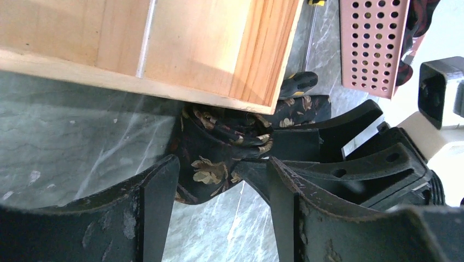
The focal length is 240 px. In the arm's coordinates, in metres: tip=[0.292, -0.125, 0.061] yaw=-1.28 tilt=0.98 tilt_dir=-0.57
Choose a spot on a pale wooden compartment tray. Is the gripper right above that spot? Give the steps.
Pale wooden compartment tray: at (192, 51)
Spot straight below the gripper: (197, 150)
Error right in the image ≈ 0.016 m, after correcting for the viewing angle (in raw pixels, the point is left of the landing spot)
Error up in the image ≈ 0.065 m
Image right, in the arm's axes = (cos(yaw), sin(yaw)) = (cos(-1.28), sin(-1.28)) = (0.287, -0.958)
Image up, in the arm's axes = (-sin(yaw), cos(yaw)) = (0.958, 0.287)
Move = error right × image right + error up × image up = 0.016 × (0.287, -0.958) + 0.065 × (0.958, 0.287) = (0.067, 0.003) m
Target = tip + move = (0.292, -0.125) + (0.067, 0.003) = (0.359, -0.122) m
Distance to move = √(0.067² + 0.003²) = 0.067 m
Lined up (within 0.02 m)? 0.067 ≥ 0.02, so no
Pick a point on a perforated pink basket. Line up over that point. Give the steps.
Perforated pink basket: at (372, 19)
Spot straight below the gripper: (197, 150)
Error right in the image ≈ 0.283 m
Error up in the image ≈ 0.111 m
Image right, in the arm's axes = (cos(yaw), sin(yaw)) = (cos(-1.28), sin(-1.28)) = (0.287, -0.958)
Image up, in the arm's axes = (-sin(yaw), cos(yaw)) = (0.958, 0.287)
Move = error right × image right + error up × image up = 0.283 × (0.287, -0.958) + 0.111 × (0.958, 0.287) = (0.188, -0.239) m
Target = tip + move = (0.292, -0.125) + (0.188, -0.239) = (0.480, -0.364) m
Distance to move = √(0.188² + (-0.239)²) = 0.304 m
Lined up before moving (within 0.02 m)? 0.304 ≥ 0.02, so no
